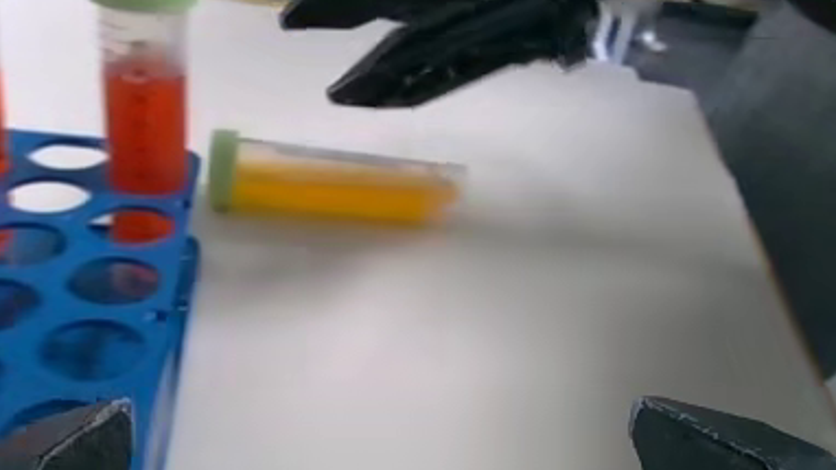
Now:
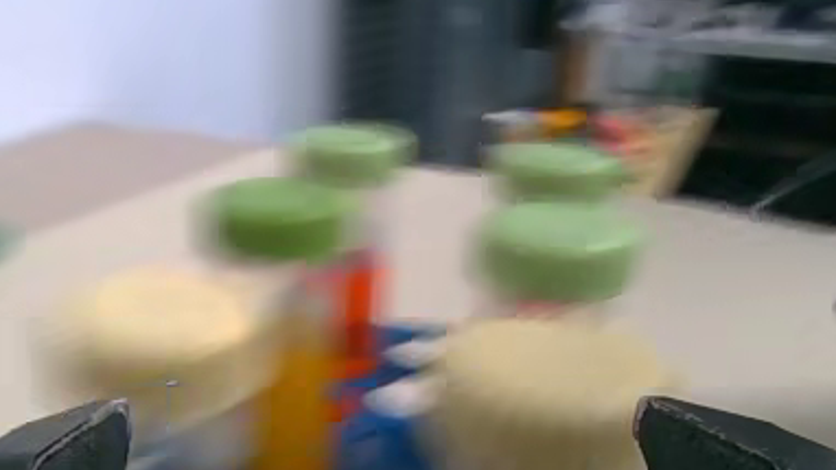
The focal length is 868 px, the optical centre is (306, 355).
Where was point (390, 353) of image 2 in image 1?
[23, 157]
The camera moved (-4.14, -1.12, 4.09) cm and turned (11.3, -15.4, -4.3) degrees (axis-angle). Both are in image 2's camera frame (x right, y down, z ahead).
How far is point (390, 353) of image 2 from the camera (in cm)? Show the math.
Match in image 1: (23, 157)
Lens distortion: small
With the camera's turn undone = (23, 157) rotated by (-11.3, 15.4, 4.3) degrees = (278, 327)
Shift in x = 278 - 390 = -112 px
Pixels from centre = 278 - 306 = -28 px
Depth = (focal length · move right - pixels from centre · move ahead) / shift = (868 · (-4.14) - (-28) · 4.09) / (-112) = (-3593.52 - (-114.52)) / (-112) = -3479 / (-112) = 31.1 cm
